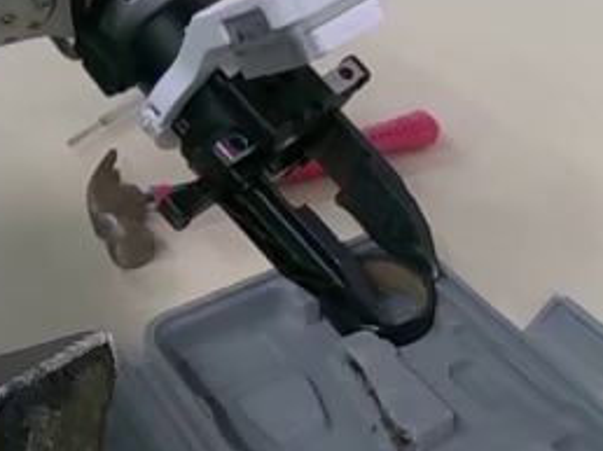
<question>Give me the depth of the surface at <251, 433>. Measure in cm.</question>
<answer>31.3</answer>
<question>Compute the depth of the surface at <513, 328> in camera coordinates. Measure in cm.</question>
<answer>33.3</answer>
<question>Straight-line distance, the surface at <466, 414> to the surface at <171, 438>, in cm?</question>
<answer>10.1</answer>
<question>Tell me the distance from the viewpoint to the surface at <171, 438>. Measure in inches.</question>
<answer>12.0</answer>
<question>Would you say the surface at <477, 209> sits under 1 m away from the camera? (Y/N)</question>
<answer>Y.</answer>
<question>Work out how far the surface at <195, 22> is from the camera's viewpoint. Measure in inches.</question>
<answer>12.3</answer>
